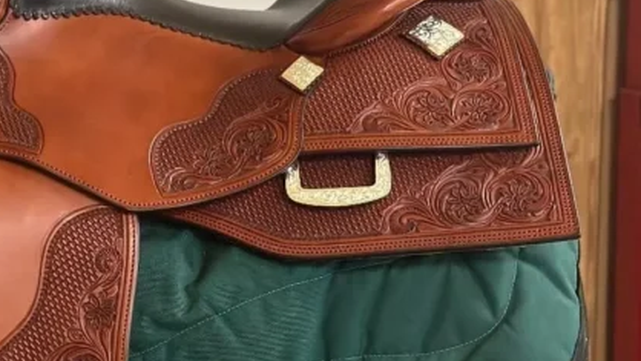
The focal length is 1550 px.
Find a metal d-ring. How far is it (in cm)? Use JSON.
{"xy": [341, 191], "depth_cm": 139.0}
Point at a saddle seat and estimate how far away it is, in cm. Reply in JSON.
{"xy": [151, 5], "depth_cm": 152.6}
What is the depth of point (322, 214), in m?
1.39
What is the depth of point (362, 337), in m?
1.44
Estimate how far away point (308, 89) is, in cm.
141.9
